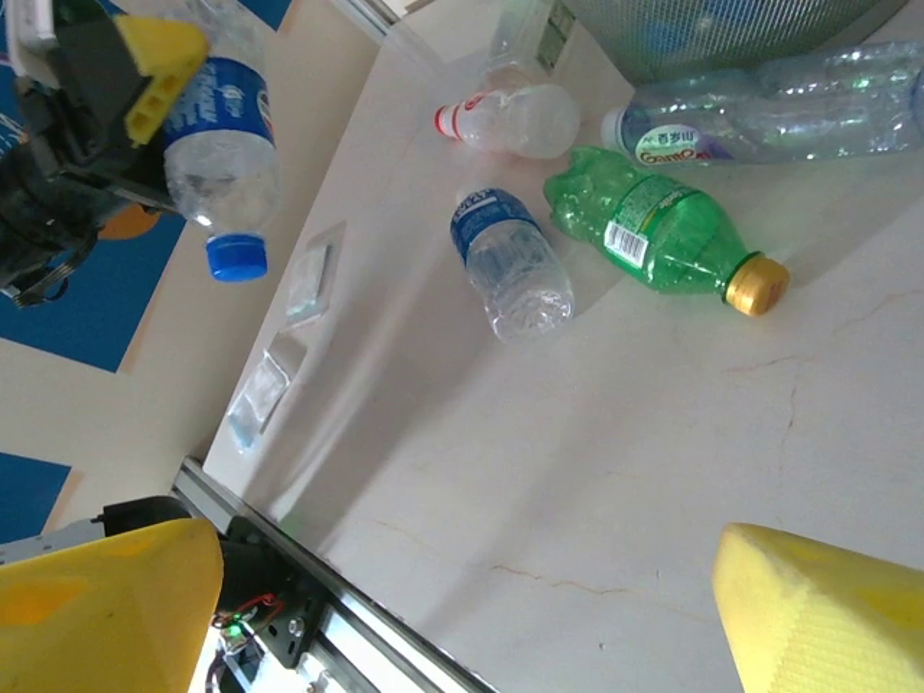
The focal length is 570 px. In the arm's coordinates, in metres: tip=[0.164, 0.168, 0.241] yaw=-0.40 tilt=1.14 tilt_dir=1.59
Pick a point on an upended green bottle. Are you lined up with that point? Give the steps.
Upended green bottle: pixel (661, 230)
Spot straight below the gripper: (820, 624)
Error right in the picture ≈ -0.013 m
Error up in the picture ≈ 0.194 m
Picture right, in the arm's axes = (cos(yaw), sin(yaw)) = (cos(-0.40), sin(-0.40)) = (0.921, -0.389)
Picture up, in the arm's axes = (-sin(yaw), cos(yaw)) = (0.389, 0.921)
Move = error right · picture right + error up · picture up = -0.013 · (0.921, -0.389) + 0.194 · (0.389, 0.921) = (0.063, 0.184) m
Goal = tip + move = (0.164, 0.168) + (0.063, 0.184) = (0.227, 0.352) m
Length of the move = √(0.063² + 0.184²) = 0.194 m
Lined up (within 0.02 m)? 0.194 ≥ 0.02, so no
